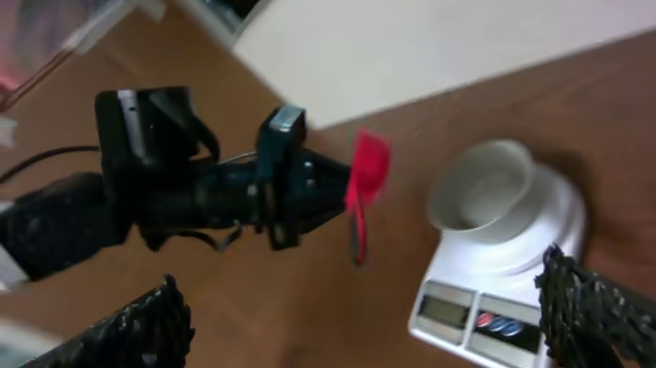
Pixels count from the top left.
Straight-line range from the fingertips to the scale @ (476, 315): 309 millimetres.
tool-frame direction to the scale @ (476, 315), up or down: Down.
